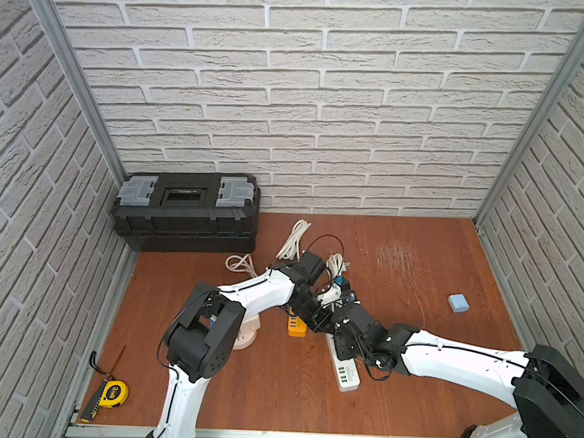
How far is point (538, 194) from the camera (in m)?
0.982
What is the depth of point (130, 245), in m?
1.126
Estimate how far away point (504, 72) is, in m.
0.892
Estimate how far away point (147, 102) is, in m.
0.957
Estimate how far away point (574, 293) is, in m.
0.848
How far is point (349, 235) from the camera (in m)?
1.193
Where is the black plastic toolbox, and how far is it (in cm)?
(151, 212), 100.5 cm
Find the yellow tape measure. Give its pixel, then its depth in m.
(110, 393), 0.835 m
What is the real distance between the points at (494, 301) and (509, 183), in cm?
37.3
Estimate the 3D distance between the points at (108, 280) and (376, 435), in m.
0.868
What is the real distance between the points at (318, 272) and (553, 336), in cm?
64.3
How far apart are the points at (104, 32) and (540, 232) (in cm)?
120.5
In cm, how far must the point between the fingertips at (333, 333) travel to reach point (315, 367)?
9.7
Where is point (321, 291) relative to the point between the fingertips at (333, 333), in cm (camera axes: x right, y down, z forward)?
-3.8, -11.5, -6.8
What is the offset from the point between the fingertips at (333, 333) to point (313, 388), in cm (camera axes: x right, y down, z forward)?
-5.6, 12.4, -5.4
